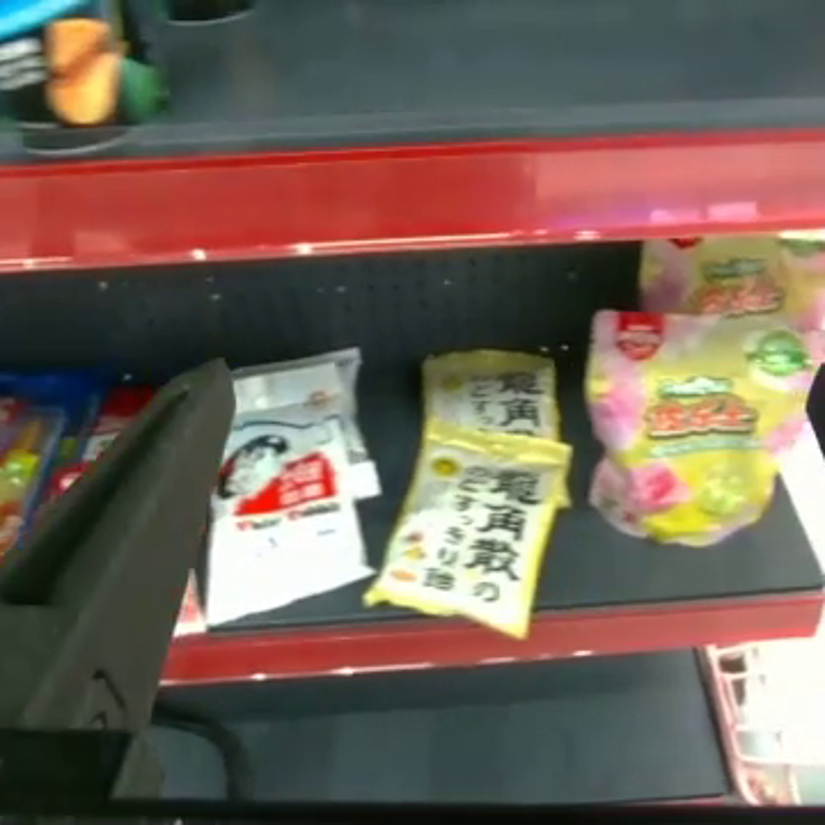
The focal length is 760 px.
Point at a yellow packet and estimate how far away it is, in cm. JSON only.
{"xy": [470, 537], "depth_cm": 63.1}
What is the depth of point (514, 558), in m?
0.617
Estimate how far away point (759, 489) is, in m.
0.622
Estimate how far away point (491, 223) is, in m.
0.310
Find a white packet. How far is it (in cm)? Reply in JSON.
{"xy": [287, 548], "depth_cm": 62.6}
